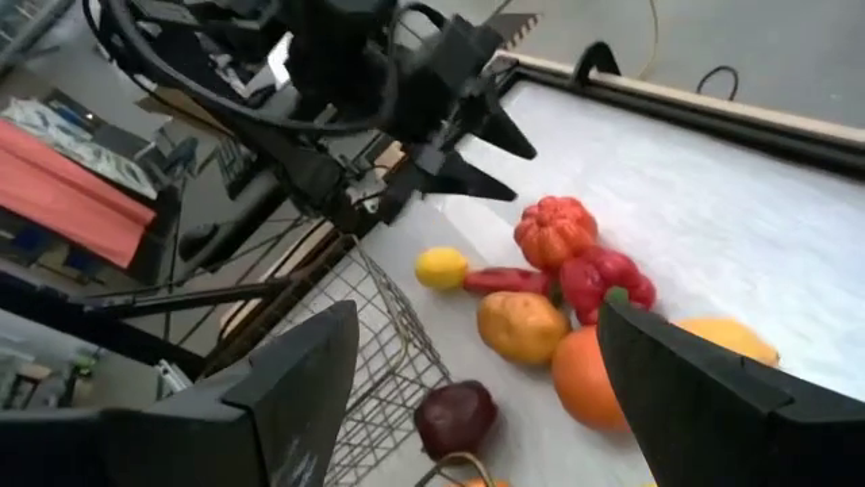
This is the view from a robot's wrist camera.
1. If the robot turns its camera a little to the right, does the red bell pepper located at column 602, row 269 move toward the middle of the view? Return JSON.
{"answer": "yes"}
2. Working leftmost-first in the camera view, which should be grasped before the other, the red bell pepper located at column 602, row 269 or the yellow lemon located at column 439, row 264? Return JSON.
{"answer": "the yellow lemon"}
